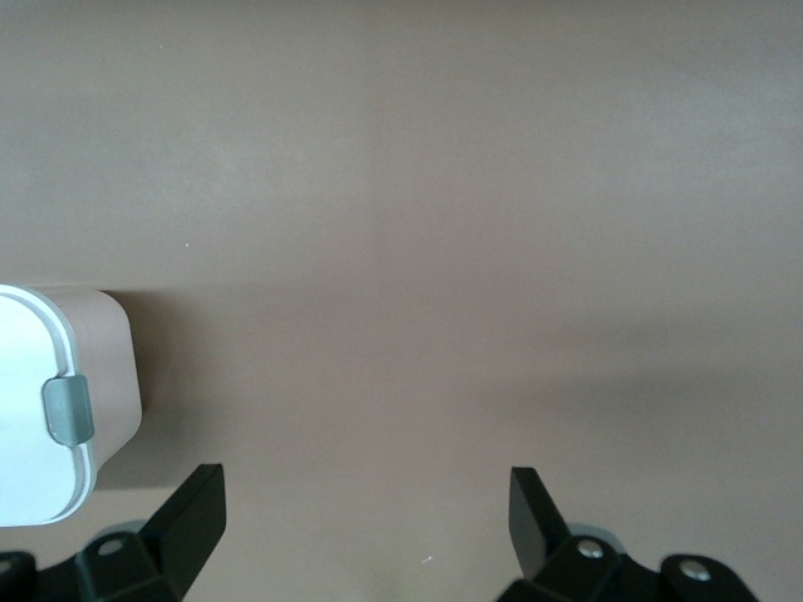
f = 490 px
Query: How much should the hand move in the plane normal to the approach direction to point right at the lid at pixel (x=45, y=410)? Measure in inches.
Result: Go 12.4 in left and 2.8 in down.
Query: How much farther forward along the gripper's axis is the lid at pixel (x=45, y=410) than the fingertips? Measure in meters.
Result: About 0.272 m.
